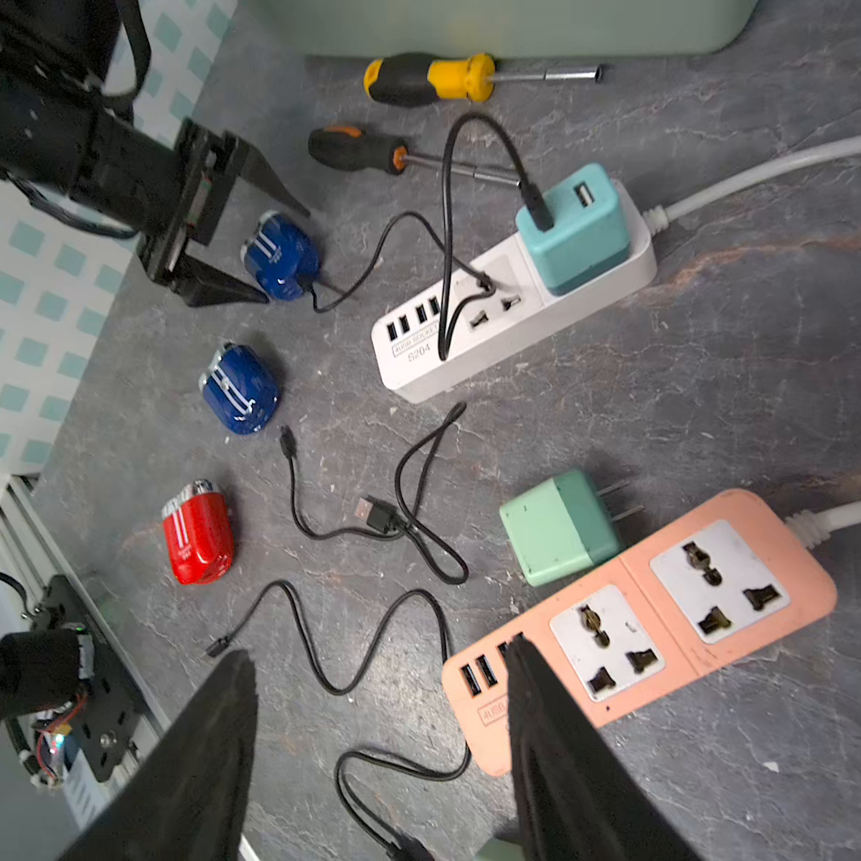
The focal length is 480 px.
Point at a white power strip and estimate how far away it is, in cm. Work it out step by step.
Position in the image: (522, 315)
Endpoints: (486, 251), (535, 342)
Span in the image = √((535 - 486)² + (342 - 251)²) = 103 px
Physical span ≈ 5.7 cm
Distance from the camera = focal length × physical span / span in the image = 480 × 5.7 / 103 = 26.6 cm
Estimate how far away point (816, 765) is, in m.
0.185
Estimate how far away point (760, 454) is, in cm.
21.6
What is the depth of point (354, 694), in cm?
29.6
